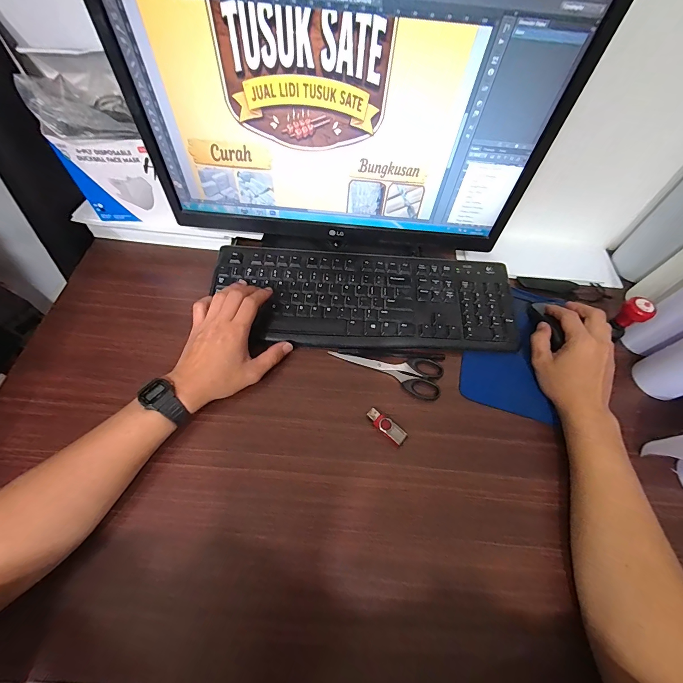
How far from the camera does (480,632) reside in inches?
12.30

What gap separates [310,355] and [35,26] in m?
0.489

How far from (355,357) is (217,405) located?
0.610 feet

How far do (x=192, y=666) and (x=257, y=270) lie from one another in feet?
1.433

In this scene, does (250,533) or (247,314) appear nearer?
(250,533)

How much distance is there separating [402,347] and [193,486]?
301 millimetres

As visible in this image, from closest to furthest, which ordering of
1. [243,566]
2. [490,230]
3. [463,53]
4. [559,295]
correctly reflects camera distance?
[463,53], [243,566], [490,230], [559,295]

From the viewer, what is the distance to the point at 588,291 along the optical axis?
0.530 metres

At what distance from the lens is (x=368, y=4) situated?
0.259 metres

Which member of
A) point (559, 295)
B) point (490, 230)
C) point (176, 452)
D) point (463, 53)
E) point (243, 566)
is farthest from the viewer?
point (559, 295)

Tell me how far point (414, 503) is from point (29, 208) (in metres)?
0.743

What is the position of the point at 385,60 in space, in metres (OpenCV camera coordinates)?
(0.040, -0.253, 0.288)

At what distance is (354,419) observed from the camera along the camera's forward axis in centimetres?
39.6

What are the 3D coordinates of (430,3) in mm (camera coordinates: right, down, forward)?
(71, -270, 256)

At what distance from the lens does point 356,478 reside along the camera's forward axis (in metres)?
0.369

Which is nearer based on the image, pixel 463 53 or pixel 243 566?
pixel 463 53

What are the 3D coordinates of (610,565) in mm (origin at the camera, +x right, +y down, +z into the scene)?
(251, 209, 299)

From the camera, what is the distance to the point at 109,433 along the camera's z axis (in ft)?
1.047

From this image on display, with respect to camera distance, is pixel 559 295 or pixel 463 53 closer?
pixel 463 53

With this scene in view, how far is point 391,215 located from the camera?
417 millimetres

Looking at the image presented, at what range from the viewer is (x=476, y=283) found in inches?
19.00

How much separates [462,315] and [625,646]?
35.7 cm

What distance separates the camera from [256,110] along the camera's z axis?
32.7cm
